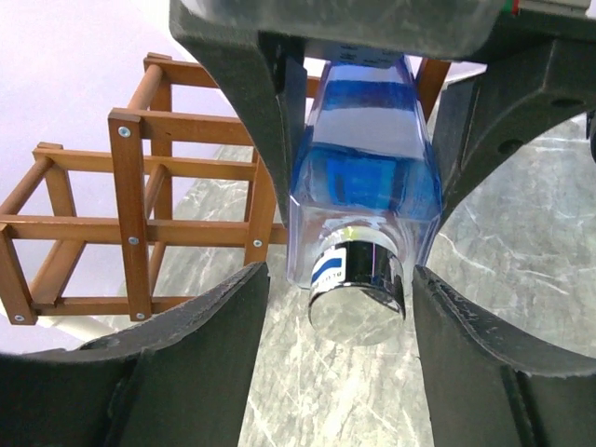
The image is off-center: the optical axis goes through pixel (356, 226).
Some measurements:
Prompt: If the camera's axes are x right, y up, z backward, what are the coordinates of the bottle relative to the camera, in centimeters?
Response: [0.3, 1.2, -15.4]

